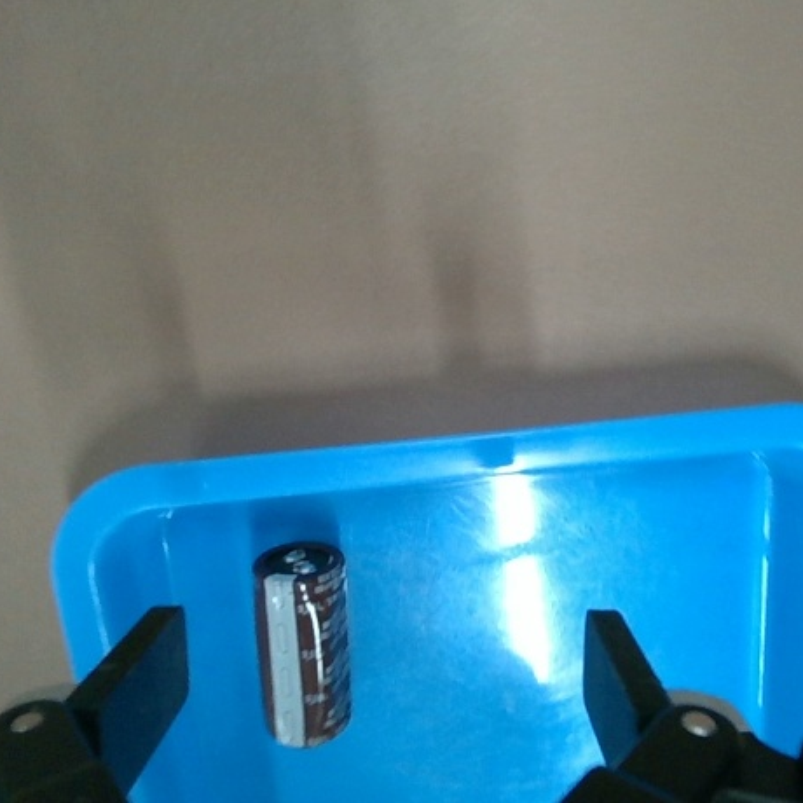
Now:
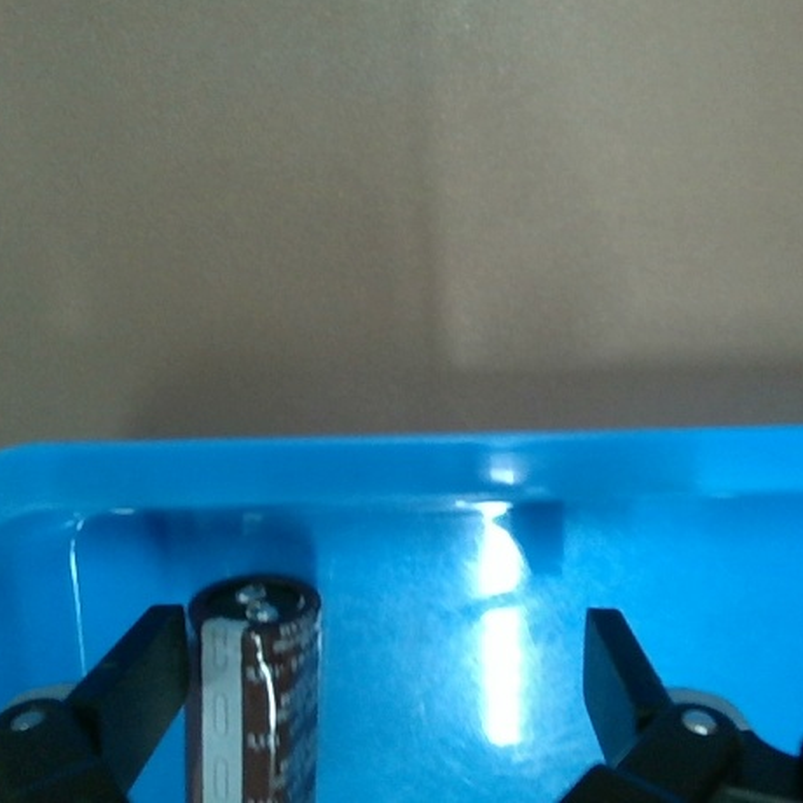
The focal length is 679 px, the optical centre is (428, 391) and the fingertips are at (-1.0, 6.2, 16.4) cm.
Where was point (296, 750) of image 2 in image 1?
[336, 660]
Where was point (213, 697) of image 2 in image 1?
[276, 627]
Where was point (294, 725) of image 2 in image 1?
[332, 643]
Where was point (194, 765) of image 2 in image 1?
[266, 674]
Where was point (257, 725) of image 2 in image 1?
[307, 644]
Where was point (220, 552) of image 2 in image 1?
[270, 528]
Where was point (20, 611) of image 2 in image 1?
[135, 579]
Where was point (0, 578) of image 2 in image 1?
[122, 557]
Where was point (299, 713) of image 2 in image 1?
[335, 634]
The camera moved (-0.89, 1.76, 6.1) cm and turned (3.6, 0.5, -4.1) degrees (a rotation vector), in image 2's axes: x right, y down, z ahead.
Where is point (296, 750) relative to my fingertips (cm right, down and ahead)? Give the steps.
In image 1: (336, 660)
Lens distortion: small
Without the rotation = (336, 660) rotated by (-3.6, -0.5, 4.1) degrees = (306, 703)
Shift in y = 703 − 750 = -47 px
Pixels from centre = 703 − 391 = 312 px
Depth = (focal length × move down − pixels from centre × move ahead) / shift = (679 × 1.76 − 312 × 6.1) / (-47) = (1195.04 − 1903.2) / (-47) = -708.16 / (-47) = 15.1 cm
Right of the camera = (x − centre x) × depth / focal length = (296 − 428) × 15.1 / 679 = -2.9 cm
Down from the camera = (y − centre y) × depth / focal length = (750 − 391) × 15.1 / 679 = 8.0 cm
From the fingertips = (right, down, depth) − fingertips = (-2.9, 8.0, 15.1) − (-1.0, 6.2, 16.4) = (-1.9, 1.8, -1.3) cm
Between the fingers? maybe
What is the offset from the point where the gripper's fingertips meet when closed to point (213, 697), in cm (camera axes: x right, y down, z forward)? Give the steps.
In image 1: (276, 627)
Lens distortion: small
Without the rotation = (276, 627) rotated by (-3.6, -0.5, 4.1) degrees = (248, 664)
Shift in x = 248 − 213 = 35 px
Pixels from centre = 248 − 428 = -180 px
Depth = (focal length × move right − pixels from centre × move ahead) / shift = (679 × (-0.89) − (-180) × 6.1) / 35 = (-604.31 − (-1098)) / 35 = 493.69 / 35 = 14.1 cm
Right of the camera = (x − centre x) × depth / focal length = (213 − 428) × 14.1 / 679 = -4.5 cm
Down from the camera = (y − centre y) × depth / focal length = (697 − 391) × 14.1 / 679 = 6.4 cm
From the fingertips = (right, down, depth) − fingertips = (-4.5, 6.4, 14.1) − (-1.0, 6.2, 16.4) = (-3.5, 0.2, -2.3) cm
Between the fingers? maybe
